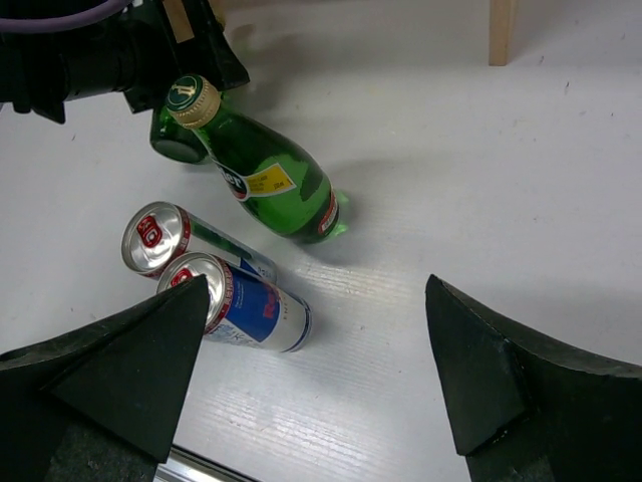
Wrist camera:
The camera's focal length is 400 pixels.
Can you estimate how wide the Perrier bottle at pixel [277, 181] actually is? Reply in plain English. -> The width across the Perrier bottle at pixel [277, 181] works out to 48 mm.
How far is the silver-topped can at pixel [253, 313] from the Perrier bottle at pixel [277, 181]? Reply in plain English. -> Taking depth into account, the silver-topped can at pixel [253, 313] and the Perrier bottle at pixel [277, 181] are 90 mm apart.
